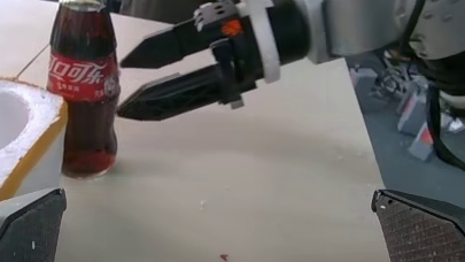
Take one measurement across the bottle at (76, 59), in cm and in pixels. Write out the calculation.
Actual size ≈ 4.6 cm
Opposite edges: (51, 59), (116, 59)
Size in pixels = 116 − 51 = 65 px
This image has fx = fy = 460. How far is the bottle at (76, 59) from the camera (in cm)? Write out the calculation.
Depth = focal length × actual size ÷ size in pixels = 460 × 4.6 ÷ 65 = 32.6 cm
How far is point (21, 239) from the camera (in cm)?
7.7
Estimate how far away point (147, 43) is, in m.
0.363
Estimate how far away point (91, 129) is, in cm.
34.9
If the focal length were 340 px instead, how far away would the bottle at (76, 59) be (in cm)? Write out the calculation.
Depth = focal length × actual size ÷ size in pixels = 340 × 4.6 ÷ 65 = 24.1 cm
